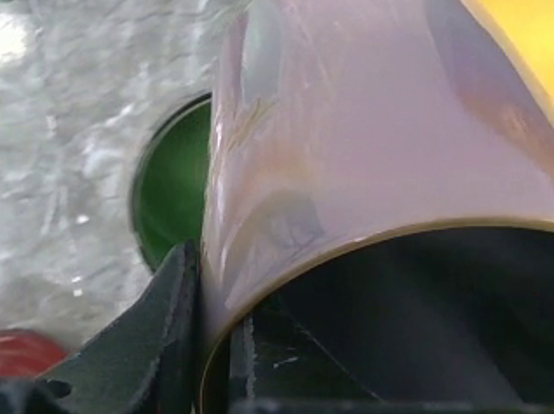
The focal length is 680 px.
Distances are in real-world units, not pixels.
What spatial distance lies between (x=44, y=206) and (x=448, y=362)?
280mm

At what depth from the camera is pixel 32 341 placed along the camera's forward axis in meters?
0.37

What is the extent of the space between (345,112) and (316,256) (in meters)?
0.03

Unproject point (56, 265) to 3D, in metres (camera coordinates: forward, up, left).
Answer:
(0.380, -0.033, 0.124)

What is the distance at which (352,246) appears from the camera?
97mm

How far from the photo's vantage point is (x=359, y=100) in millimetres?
121

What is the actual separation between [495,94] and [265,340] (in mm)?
61

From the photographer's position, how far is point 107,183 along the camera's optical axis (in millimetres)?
379

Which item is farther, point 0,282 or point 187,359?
point 0,282

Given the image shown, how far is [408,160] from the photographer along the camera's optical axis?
10.6 centimetres

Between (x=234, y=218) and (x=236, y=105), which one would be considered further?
(x=236, y=105)

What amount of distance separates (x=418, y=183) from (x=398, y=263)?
0.224 ft

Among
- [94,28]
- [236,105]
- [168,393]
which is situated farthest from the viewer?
[94,28]

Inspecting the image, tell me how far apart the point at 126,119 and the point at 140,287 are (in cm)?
9.8

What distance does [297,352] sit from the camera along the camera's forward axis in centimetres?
9.1

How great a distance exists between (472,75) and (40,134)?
29.2cm

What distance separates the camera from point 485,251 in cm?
15.7

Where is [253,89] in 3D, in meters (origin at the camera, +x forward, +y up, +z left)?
(0.141, 0.025, 0.005)

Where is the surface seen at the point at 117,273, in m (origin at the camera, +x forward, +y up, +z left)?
(0.389, -0.038, 0.092)

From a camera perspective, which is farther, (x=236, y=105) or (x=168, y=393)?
(x=236, y=105)

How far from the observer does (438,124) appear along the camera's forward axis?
112 millimetres

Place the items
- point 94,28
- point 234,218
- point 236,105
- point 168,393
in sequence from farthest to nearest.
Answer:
point 94,28 > point 236,105 > point 234,218 > point 168,393

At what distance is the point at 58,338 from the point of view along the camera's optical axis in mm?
387
